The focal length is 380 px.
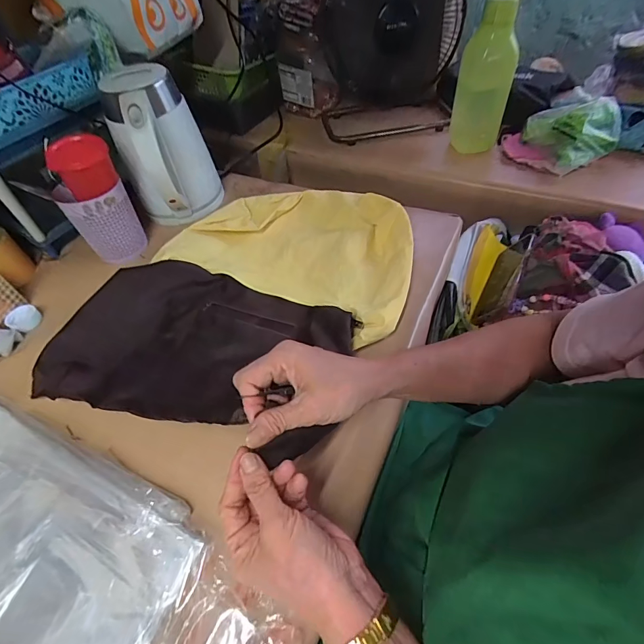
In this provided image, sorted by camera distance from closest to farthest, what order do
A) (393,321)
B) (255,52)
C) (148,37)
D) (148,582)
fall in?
(148,582)
(393,321)
(148,37)
(255,52)

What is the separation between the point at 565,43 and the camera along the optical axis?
2.12 meters

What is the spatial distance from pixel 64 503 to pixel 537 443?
43.6cm

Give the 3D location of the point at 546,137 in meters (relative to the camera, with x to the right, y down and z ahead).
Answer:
(0.439, -0.361, 0.746)

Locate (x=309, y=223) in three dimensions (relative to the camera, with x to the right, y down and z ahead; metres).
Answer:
(-0.020, -0.162, 0.625)

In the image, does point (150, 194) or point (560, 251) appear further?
point (150, 194)

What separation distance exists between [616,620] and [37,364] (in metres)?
0.58

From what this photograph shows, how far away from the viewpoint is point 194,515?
1.222 ft

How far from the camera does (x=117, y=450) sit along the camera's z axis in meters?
0.43

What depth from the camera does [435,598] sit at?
0.841ft

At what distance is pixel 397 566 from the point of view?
14.31 inches

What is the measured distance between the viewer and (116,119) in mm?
567

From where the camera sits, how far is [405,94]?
2.922ft

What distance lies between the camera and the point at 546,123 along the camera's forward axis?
73.8 cm

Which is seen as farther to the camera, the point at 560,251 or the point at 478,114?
the point at 478,114

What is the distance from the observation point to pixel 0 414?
1.468 feet

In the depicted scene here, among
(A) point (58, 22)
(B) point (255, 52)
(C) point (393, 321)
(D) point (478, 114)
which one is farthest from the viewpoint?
(B) point (255, 52)

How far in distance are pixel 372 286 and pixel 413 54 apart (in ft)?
1.89

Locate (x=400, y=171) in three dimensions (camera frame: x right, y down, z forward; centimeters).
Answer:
(16.1, -30.7, 78.0)

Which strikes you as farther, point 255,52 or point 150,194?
point 255,52

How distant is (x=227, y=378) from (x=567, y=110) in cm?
78.8

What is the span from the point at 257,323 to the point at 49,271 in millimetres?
408

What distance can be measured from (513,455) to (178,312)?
1.443 feet
